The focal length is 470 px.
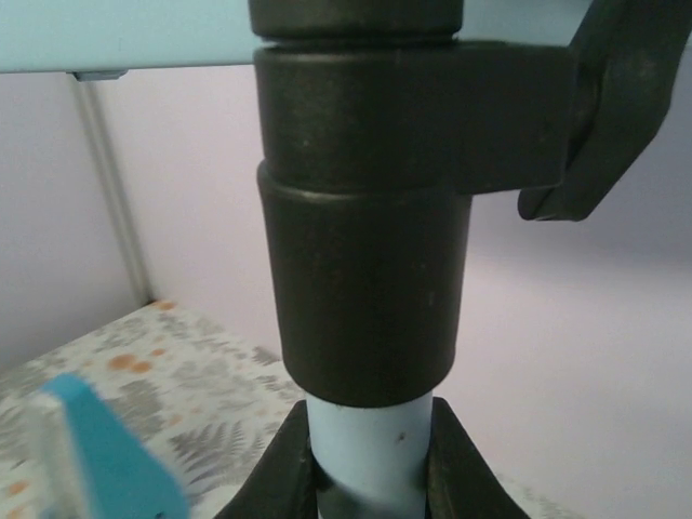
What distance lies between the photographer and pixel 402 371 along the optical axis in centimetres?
6.0

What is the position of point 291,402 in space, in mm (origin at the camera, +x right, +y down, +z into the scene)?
(-74, 194, 632)

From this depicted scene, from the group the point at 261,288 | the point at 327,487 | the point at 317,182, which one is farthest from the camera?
the point at 261,288

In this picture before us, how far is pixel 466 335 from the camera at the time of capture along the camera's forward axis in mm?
468

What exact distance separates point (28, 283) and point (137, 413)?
319mm

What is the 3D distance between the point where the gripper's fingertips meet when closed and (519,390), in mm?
404

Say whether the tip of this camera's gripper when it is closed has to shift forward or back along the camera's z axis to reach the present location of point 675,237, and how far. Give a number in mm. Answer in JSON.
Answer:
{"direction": "forward", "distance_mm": 221}

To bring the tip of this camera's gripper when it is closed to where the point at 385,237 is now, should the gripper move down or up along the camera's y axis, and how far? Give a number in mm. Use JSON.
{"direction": "up", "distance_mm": 37}

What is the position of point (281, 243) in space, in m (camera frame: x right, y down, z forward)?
(-0.008, -0.002, 0.056)

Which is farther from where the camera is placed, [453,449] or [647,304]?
[647,304]

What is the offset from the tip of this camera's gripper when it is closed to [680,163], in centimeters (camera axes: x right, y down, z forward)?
(21.8, -9.9, 20.4)

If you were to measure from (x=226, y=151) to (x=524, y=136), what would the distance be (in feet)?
1.964

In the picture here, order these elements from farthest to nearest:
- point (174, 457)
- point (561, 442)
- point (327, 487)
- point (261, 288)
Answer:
point (261, 288) → point (174, 457) → point (561, 442) → point (327, 487)

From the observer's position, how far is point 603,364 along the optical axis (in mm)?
383

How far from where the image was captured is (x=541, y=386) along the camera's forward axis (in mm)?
433

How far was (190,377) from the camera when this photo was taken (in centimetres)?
68.7

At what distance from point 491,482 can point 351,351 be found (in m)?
0.026

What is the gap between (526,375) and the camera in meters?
0.439

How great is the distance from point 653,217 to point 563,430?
226mm

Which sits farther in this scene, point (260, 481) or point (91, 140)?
point (91, 140)

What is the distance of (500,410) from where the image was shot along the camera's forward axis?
1.562 ft

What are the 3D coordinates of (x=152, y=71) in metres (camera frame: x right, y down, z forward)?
(-0.265, -0.258, 0.649)

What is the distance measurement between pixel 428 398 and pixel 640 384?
15.24 inches

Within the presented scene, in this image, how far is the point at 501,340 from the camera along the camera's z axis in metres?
0.442

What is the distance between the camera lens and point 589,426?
1.359 feet

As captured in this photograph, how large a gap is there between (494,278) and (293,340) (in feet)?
1.271

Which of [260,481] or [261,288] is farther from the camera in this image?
[261,288]
